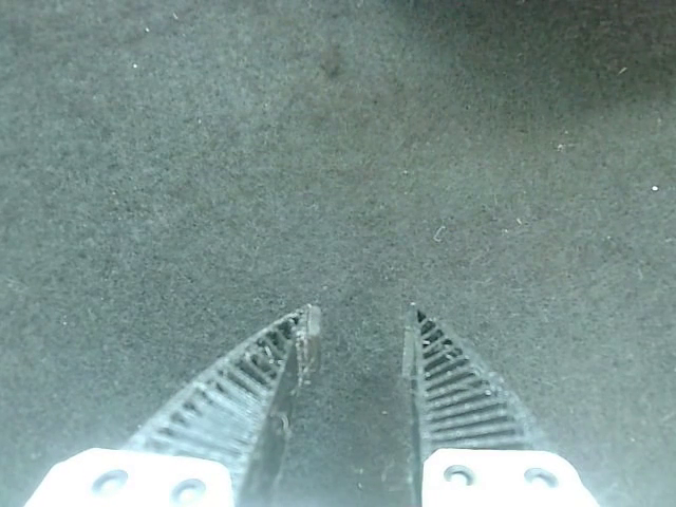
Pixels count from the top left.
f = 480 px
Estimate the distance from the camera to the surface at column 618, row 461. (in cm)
13.5
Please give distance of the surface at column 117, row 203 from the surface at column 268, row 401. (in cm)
9.2
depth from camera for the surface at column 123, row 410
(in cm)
15.1
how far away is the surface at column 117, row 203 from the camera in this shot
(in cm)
15.8
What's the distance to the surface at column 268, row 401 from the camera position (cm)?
10.4
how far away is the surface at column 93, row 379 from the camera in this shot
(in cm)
15.3
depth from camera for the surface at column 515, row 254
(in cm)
14.0
